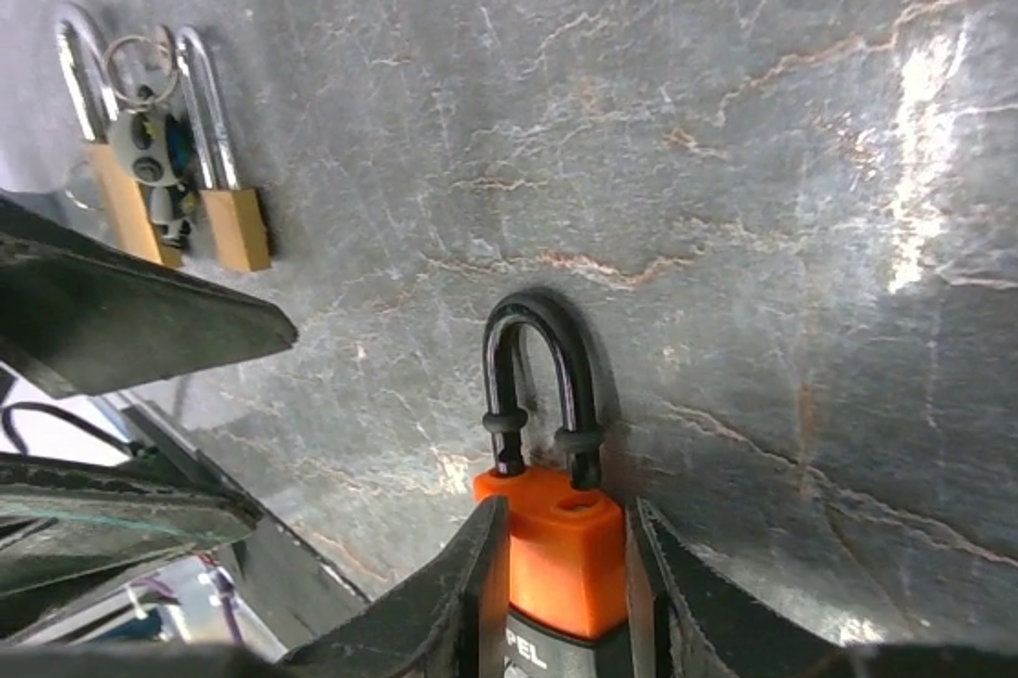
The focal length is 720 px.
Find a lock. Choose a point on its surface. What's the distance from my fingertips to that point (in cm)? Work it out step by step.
Where the fingertips would meet: pixel (572, 514), depth ≈ 14.9 cm
Lock: pixel (233, 207), depth ≈ 22.3 cm
Forward = object depth - fingertip depth = 22.3 - 14.9 = 7.4 cm
Right of the fingertips ≈ -10.8 cm
Down from the fingertips ≈ -8.6 cm
Straight-line distance = √(forward² + right² + down²) = √(7.4² + (-10.8)² + (-8.6)²) = 15.7 cm
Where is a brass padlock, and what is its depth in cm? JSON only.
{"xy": [136, 234], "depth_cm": 30.4}
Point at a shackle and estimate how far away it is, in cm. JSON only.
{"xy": [525, 307], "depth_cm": 14.6}
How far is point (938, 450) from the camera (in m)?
0.100
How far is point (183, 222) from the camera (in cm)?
27.8
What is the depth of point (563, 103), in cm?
12.5
